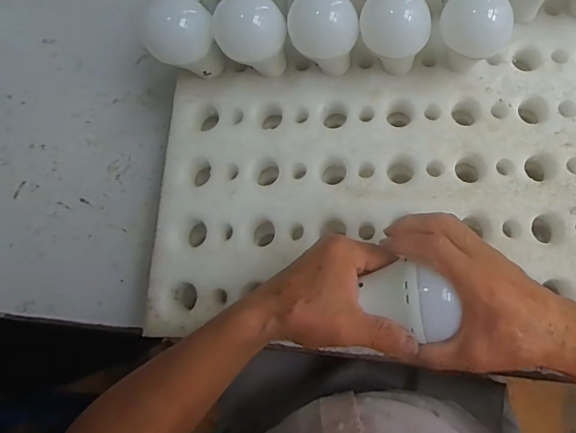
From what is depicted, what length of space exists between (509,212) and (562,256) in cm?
6.1

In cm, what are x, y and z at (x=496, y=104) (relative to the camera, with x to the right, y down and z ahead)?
(21.8, -11.6, 40.2)

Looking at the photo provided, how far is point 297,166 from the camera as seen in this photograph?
1.443 feet

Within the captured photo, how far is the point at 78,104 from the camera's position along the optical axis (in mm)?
600

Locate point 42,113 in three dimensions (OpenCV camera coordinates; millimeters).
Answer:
(-306, -139, 611)

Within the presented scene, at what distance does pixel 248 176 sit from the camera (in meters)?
0.453

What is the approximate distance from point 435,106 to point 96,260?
1.388 feet

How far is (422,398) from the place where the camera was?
0.461m

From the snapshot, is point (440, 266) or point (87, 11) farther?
point (87, 11)

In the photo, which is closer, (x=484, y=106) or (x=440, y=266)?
(x=440, y=266)

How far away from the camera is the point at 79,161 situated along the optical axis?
1.916 ft

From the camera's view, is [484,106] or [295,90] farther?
[295,90]

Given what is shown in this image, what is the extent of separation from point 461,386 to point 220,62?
456mm

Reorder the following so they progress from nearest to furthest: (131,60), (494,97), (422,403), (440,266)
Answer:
1. (440,266)
2. (494,97)
3. (422,403)
4. (131,60)

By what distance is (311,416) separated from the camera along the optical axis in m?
0.433

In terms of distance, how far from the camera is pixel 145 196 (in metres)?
0.557

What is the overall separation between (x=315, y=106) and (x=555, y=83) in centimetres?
25.4

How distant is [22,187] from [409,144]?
475mm

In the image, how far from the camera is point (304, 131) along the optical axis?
0.446m

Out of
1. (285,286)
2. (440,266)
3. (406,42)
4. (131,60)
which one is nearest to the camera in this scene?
(440,266)

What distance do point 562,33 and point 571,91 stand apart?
0.243 feet

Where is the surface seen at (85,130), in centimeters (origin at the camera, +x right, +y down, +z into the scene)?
(-24.7, -11.5, 59.1)

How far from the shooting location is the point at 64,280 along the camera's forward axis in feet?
1.860
